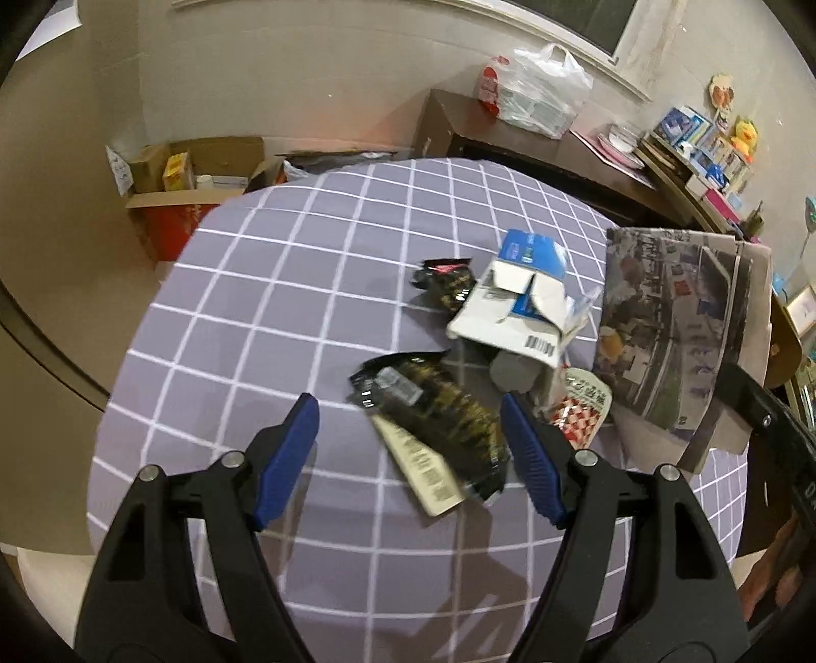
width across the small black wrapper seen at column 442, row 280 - 3cm
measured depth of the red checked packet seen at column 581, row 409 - 15cm
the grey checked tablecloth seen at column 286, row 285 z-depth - 17cm
